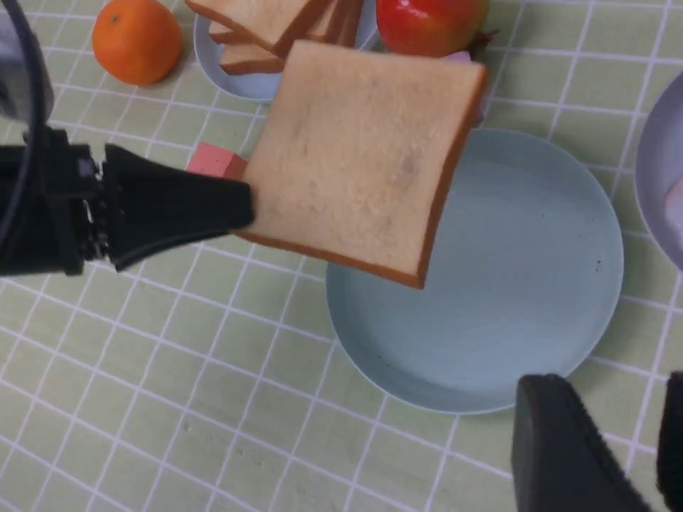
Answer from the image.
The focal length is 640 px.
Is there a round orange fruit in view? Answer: Yes, there is a round orange fruit near the top left.
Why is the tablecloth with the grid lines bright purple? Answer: The tablecloth isn't bright purple; it is pale green with white grid lines.
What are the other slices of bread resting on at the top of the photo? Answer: The other slices of bread are resting on a plate.
does the camera sit more than 100 cm from the pink block at (213, 160) Answer: Nope
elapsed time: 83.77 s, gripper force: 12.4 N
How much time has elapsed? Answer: 83.77 s
